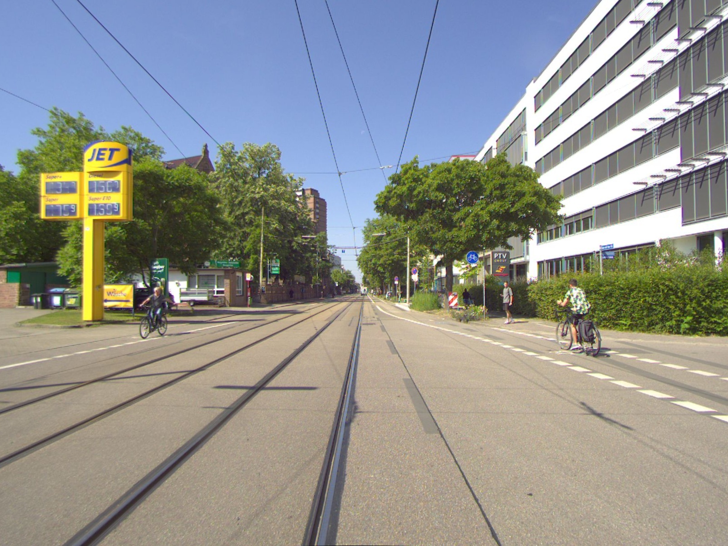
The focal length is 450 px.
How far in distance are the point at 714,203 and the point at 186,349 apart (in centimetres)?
2380

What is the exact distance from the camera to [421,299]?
109 feet

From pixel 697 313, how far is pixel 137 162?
91.0ft

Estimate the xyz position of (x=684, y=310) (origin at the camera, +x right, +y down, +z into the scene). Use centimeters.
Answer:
(987, 113, 1389)

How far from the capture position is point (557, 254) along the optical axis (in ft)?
127

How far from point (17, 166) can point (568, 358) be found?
51.7 meters

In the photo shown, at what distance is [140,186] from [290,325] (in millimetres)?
18222

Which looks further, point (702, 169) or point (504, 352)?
point (702, 169)

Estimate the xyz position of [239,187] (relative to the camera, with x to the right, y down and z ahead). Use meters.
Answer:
(-17.17, -11.38, 61.67)

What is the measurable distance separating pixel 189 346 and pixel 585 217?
1233 inches

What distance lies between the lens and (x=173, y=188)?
2746 centimetres

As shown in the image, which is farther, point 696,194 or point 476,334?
point 696,194

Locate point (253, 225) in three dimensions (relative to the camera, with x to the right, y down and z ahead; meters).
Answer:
(-13.68, -5.58, 55.41)

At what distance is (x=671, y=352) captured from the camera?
920cm

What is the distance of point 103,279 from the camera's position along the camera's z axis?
76.0ft

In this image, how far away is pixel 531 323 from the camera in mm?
15976

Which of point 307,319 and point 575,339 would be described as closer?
point 575,339

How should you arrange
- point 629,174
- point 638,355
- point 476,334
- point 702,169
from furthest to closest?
point 629,174 → point 702,169 → point 476,334 → point 638,355

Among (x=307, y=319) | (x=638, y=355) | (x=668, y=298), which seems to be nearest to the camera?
(x=638, y=355)

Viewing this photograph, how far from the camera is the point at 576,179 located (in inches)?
1369

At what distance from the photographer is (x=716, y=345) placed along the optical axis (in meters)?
9.99

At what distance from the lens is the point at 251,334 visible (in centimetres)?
1360

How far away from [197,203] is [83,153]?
1116 centimetres
